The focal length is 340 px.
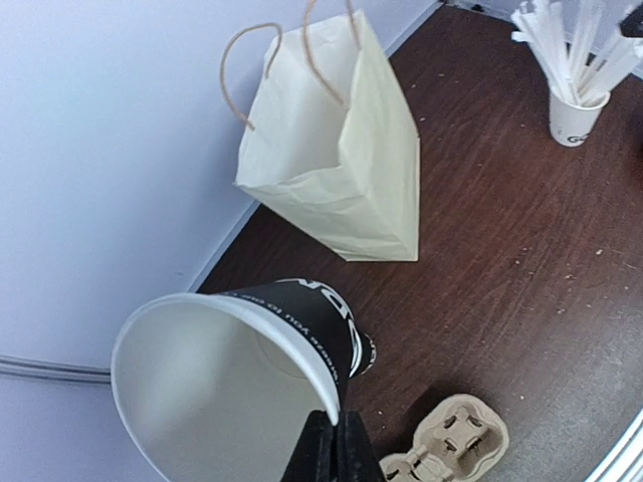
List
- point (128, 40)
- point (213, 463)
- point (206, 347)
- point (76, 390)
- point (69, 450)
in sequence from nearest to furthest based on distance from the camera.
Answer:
point (213, 463) → point (206, 347) → point (128, 40) → point (69, 450) → point (76, 390)

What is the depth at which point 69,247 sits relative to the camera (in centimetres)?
44.2

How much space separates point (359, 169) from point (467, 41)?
51.2 cm

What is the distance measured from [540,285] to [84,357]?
0.843 meters

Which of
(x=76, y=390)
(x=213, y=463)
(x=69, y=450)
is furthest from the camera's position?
(x=76, y=390)

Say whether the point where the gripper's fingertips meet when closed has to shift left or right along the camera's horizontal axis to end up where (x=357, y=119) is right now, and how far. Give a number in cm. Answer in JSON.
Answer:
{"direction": "right", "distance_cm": 2.2}

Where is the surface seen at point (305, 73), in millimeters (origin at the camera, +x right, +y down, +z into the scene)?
(-31, -222, 384)

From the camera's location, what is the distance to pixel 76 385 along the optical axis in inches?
21.54

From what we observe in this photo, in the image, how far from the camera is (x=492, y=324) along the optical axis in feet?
1.335

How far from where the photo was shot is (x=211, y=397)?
5.59 inches

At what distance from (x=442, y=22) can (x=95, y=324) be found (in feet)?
3.155

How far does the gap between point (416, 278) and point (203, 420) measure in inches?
15.22

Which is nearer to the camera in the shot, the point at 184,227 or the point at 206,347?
the point at 206,347

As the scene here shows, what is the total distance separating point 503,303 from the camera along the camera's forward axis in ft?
1.339

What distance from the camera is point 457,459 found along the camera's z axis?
1.193 ft

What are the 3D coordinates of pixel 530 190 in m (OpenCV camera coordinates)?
(0.294, -0.089, 0.431)

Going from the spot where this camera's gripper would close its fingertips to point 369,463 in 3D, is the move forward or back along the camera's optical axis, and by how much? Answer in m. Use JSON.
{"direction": "back", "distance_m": 0.030}

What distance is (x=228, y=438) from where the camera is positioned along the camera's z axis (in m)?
0.131

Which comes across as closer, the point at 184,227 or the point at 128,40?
the point at 128,40

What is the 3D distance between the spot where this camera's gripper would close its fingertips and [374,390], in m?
0.388

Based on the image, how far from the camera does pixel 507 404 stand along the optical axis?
366 millimetres

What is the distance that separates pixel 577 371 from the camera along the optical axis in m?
0.337

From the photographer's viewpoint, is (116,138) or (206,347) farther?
(116,138)

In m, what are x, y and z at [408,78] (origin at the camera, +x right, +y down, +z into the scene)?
(0.150, -0.332, 0.584)

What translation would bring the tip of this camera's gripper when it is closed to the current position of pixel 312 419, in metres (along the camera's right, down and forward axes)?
(-0.006, -0.007, -0.009)

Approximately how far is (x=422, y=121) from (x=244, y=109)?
1.006 feet

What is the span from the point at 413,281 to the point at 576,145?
0.339 metres
